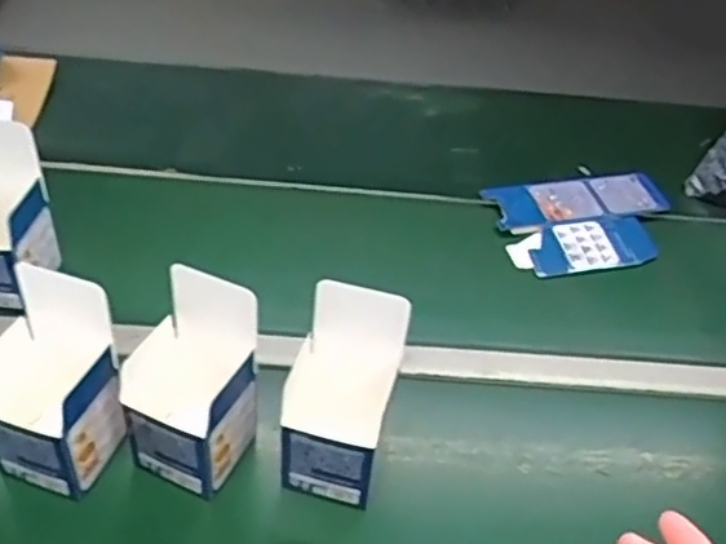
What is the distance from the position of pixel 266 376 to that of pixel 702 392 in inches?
17.99

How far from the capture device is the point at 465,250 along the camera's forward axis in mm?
905

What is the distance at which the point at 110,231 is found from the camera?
892 mm

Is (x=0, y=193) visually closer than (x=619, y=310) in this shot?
Yes

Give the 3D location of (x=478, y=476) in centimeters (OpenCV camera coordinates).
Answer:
(11.0, 19.3, 73.0)

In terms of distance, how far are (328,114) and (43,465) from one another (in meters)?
0.619

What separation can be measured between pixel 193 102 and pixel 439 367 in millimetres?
522

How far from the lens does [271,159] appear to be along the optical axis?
104.5cm

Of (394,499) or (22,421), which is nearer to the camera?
(22,421)

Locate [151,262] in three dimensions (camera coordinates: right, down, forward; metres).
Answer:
(-0.244, -0.010, 0.894)

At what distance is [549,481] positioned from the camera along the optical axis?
0.727 meters

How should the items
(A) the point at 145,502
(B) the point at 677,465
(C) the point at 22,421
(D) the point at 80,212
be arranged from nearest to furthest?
(C) the point at 22,421
(A) the point at 145,502
(B) the point at 677,465
(D) the point at 80,212

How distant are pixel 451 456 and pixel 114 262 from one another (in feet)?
1.454

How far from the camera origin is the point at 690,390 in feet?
2.648

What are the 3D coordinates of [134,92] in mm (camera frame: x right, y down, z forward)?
(-309, -243, 1050)

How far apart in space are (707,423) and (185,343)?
0.539m

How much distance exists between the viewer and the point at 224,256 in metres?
0.891

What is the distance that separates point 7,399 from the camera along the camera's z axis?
61.1 centimetres

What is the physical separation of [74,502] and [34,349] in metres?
0.138

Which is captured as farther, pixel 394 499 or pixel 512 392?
pixel 512 392

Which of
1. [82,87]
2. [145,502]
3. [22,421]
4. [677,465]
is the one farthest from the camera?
[82,87]

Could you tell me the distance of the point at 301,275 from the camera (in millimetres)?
882

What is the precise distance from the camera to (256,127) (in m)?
1.056
